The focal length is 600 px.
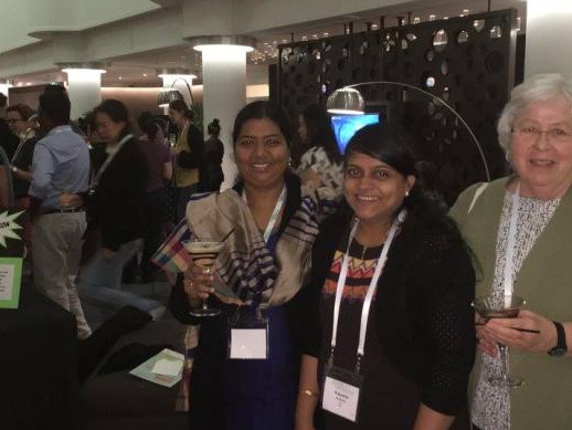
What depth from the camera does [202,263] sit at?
1.60 meters

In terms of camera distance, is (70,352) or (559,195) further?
(70,352)

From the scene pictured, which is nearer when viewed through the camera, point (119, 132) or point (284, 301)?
point (284, 301)

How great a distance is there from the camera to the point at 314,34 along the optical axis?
8.47m

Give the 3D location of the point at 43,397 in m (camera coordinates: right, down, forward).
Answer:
(-0.89, 0.67, 2.23)

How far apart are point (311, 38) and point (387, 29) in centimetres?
208

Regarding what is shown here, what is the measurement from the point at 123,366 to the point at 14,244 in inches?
30.8

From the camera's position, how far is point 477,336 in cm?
146

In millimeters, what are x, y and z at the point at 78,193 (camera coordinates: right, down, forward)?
(-1375, -140, 4014)

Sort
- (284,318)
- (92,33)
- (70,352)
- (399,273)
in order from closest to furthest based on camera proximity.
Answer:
1. (399,273)
2. (284,318)
3. (70,352)
4. (92,33)

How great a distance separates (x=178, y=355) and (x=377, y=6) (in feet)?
15.3

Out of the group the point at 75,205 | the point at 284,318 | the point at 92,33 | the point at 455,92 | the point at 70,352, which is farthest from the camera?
the point at 92,33

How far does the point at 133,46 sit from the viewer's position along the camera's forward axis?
11.0 metres

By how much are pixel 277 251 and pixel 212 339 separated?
331 millimetres

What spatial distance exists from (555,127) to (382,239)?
499mm

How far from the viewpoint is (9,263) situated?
2305mm

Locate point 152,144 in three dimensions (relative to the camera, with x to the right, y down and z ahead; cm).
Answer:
(-130, -69, 588)

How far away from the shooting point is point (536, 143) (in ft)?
4.71

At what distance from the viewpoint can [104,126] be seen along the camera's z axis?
4.04 m

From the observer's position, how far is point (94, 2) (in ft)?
37.0

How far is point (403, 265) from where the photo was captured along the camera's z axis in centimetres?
143

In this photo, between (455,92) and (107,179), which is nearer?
(107,179)

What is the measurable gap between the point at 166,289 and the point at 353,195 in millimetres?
4454
